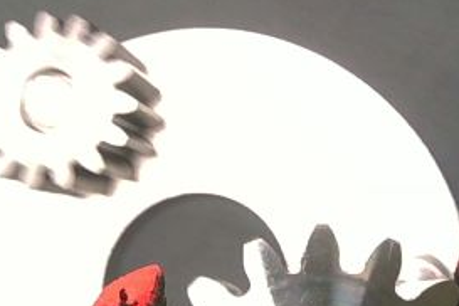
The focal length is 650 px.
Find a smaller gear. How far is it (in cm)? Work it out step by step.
Position in the image: (66, 116)
Endpoints: (16, 176), (108, 38)
Size in the image = sqrt((108 - 16)**2 + (176 - 38)**2) = 166 px
Physical size ~ 4.0 cm
Distance = focal length * physical size / size in the image = 650 * 4.0 / 166 = 15.7 cm
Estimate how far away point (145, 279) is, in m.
0.09
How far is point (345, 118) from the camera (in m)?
0.17
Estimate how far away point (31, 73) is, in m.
0.16
